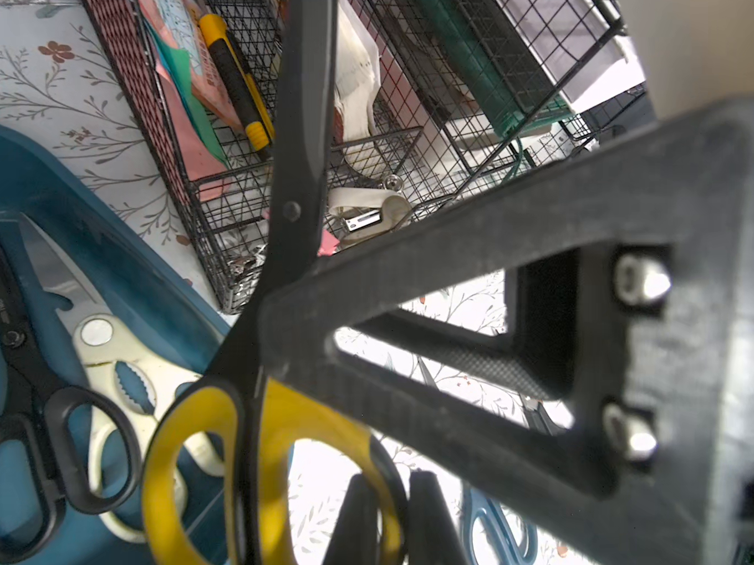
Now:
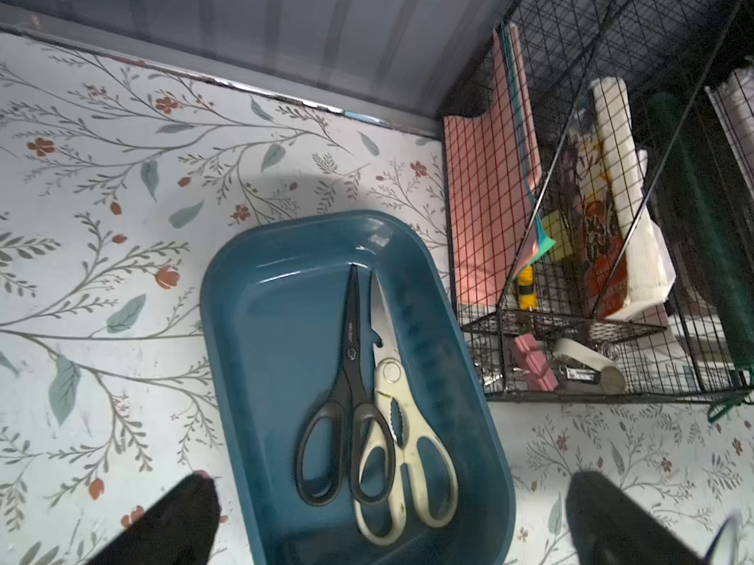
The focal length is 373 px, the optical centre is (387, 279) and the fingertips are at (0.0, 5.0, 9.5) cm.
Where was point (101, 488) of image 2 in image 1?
out of view
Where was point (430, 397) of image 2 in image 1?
[176, 334]
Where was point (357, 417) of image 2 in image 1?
[53, 414]
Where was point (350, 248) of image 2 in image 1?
out of view
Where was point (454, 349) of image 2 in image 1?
[153, 269]
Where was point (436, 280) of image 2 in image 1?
[77, 191]
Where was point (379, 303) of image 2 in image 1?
[48, 255]
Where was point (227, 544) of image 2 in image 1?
out of view
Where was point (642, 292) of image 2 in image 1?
[346, 83]
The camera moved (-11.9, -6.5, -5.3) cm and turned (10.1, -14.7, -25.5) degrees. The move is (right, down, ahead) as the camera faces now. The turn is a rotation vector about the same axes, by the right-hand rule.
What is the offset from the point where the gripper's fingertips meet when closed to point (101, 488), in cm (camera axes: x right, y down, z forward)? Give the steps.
Match in image 1: out of view, so can't triangulate
Depth ≈ 23.0 cm
Right of the camera ≈ -17.7 cm
Down from the camera ≈ 12.1 cm
From the fingertips = (right, down, depth) - fingertips = (-17.7, 12.1, 23.0) - (0.0, 5.0, 9.5) = (-17.7, 7.1, 13.5) cm
Would the fingertips close on that exact spot? no
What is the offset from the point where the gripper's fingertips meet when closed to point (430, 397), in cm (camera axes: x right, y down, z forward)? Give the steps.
Match in image 1: (176, 334)
Lens distortion: small
Corrected for the turn = (176, 334) rotated by (-10.1, 14.7, 25.5) degrees = (267, 322)
Parallax in x = 267 - 430 = -163 px
Pixels from centre = 267 - 387 = -120 px
Depth = (focal length · move right - pixels from centre · move ahead) / parallax = (373 · (-11.9) - (-120) · (-5.3)) / (-163) = (-4438.7 - 636) / (-163) = -5074.7 / (-163) = 31.1 cm
Right of the camera ≈ 3.6 cm
Down from the camera ≈ 9.2 cm
From the fingertips = (right, down, depth) - fingertips = (3.6, 9.2, 31.1) - (0.0, 5.0, 9.5) = (3.6, 4.2, 21.6) cm
Would the fingertips close on that exact spot? no
